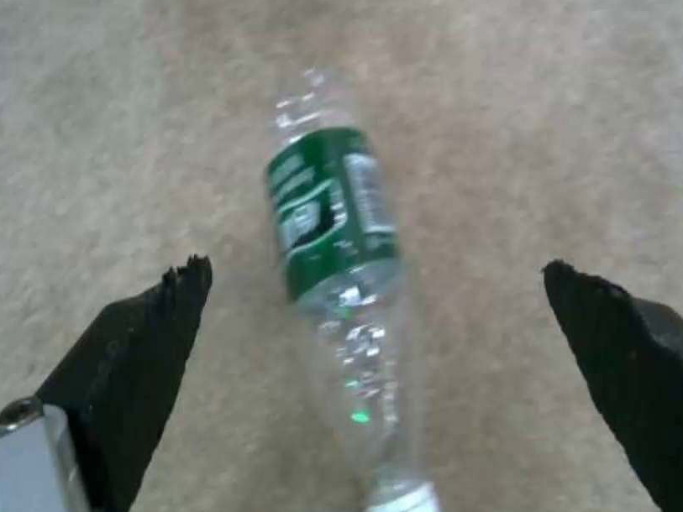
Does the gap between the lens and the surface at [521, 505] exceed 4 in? Yes
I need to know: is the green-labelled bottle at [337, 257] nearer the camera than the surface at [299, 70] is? Yes
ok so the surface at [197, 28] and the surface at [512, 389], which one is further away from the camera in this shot The surface at [197, 28]
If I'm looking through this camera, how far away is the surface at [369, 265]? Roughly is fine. Approximately 7 in
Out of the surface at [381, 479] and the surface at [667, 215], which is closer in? The surface at [381, 479]
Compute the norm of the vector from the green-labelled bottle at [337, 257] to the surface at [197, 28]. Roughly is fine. Approximately 8 in
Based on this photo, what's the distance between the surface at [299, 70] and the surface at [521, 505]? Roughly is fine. Approximately 10 in
